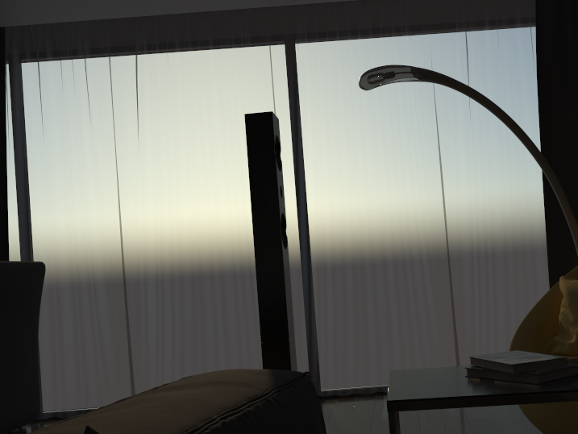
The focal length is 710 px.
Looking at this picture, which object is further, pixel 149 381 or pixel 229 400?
pixel 149 381

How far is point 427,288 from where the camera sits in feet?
15.4

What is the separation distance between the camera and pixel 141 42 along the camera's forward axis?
498 centimetres

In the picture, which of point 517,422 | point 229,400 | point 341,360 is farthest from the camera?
point 341,360

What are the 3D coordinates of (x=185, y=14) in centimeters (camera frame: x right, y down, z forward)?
(-69, -138, 496)

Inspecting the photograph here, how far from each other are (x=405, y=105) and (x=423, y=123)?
185 mm

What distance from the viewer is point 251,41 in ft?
16.2

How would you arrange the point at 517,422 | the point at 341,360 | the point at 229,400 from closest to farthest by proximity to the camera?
the point at 229,400 < the point at 517,422 < the point at 341,360

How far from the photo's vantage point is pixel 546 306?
3.27 metres

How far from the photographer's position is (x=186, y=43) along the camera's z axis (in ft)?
16.2

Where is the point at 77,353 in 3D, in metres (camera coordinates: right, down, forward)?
(-1.42, 0.92, 4.87)

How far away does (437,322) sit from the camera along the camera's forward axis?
186 inches

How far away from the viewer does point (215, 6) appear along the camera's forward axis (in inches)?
173

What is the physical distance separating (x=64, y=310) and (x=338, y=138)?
7.10 ft

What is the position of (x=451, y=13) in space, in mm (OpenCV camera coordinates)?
(1117, -1397, 4866)

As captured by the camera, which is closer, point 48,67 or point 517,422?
point 517,422

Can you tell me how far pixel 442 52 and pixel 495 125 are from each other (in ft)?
2.01

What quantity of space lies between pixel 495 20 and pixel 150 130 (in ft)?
8.09

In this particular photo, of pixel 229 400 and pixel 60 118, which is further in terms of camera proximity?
pixel 60 118

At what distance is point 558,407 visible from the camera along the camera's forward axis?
8.45ft

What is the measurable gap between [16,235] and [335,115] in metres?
2.28

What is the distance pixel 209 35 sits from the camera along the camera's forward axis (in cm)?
492

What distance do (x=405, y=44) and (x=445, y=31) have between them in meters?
0.29
